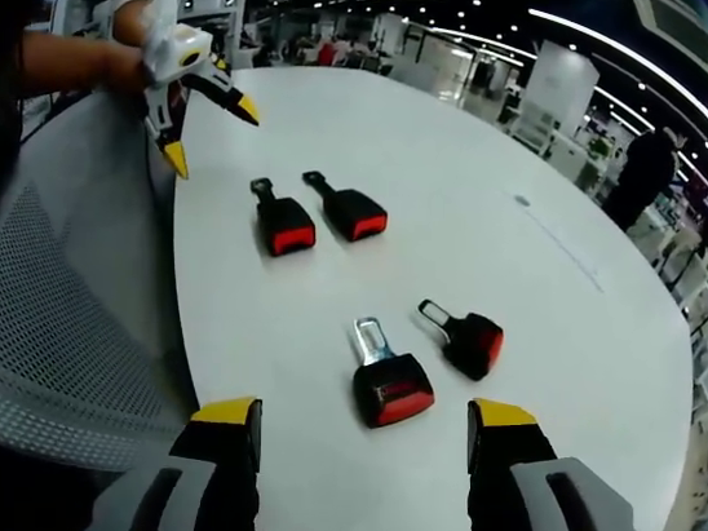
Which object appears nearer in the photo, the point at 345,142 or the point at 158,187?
the point at 158,187

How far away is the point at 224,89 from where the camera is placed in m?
0.257

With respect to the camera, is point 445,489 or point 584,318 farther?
point 584,318

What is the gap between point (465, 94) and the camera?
161.00 inches

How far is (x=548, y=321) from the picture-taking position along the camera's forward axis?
0.921 ft

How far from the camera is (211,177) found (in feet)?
1.194

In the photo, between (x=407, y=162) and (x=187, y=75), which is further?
(x=407, y=162)

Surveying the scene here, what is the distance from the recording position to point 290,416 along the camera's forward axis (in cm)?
17.5

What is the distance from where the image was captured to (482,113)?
3.780 m

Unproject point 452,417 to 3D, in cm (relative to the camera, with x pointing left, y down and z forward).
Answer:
(-8.2, 12.5, 19.1)

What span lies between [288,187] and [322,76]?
1124 millimetres

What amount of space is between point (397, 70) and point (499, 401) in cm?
228.2

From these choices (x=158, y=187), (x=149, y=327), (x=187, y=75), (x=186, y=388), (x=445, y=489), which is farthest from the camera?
(x=158, y=187)

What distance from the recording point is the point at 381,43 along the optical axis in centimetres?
404.9

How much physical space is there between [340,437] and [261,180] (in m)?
0.337

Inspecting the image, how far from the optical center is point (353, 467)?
15.6 centimetres

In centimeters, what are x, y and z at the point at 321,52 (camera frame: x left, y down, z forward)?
(56.6, -369.3, 368.1)

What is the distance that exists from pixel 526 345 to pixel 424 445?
6.46 inches

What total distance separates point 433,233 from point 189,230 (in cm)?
30.7

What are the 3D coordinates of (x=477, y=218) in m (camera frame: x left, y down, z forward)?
(-0.195, -0.074, 0.400)

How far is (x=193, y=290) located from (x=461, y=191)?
443 millimetres

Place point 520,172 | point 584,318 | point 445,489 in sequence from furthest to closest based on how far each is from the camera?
point 520,172, point 584,318, point 445,489

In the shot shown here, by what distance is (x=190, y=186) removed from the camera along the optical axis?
0.342 metres
